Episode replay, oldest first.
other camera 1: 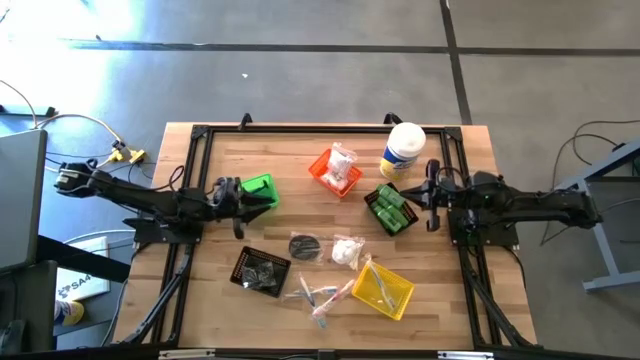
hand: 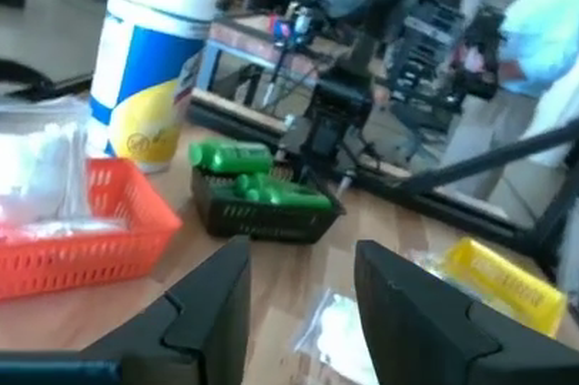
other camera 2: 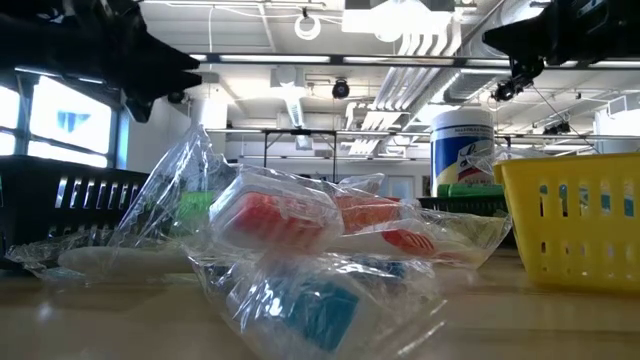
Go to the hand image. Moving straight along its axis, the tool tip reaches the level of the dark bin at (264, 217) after 32.7 centimetres.
